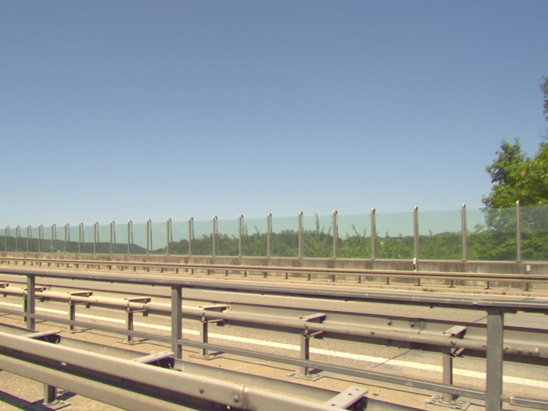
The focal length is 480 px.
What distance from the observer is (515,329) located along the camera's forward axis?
995 centimetres

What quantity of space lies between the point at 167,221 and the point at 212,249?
430 centimetres

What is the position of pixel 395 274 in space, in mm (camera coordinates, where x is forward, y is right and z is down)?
(22746, 5322, 3058)

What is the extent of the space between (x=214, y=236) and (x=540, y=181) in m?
16.8

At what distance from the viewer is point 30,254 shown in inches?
1598

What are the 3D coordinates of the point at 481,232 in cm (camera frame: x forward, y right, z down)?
(2255, 881, 119)

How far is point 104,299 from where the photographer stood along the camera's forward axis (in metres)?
7.01

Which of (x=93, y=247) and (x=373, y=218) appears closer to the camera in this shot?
(x=373, y=218)

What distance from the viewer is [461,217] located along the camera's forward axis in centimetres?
2293

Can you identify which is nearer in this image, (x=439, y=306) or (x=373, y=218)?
(x=439, y=306)

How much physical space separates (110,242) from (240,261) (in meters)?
12.1

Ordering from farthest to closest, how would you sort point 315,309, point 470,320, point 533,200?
point 533,200, point 315,309, point 470,320

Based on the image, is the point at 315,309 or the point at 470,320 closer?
the point at 470,320

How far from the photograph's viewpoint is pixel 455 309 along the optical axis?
1345cm

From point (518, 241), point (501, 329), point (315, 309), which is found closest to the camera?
point (501, 329)

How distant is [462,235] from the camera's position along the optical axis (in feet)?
88.8

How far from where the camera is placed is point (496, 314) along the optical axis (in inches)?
496

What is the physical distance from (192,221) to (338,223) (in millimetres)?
9951

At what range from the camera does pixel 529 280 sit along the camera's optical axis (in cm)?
2032

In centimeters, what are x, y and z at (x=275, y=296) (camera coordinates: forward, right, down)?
(1661, 1, 305)

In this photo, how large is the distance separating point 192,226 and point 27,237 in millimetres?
19965

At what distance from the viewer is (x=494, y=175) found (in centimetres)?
3087

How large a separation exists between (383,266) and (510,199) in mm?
9436
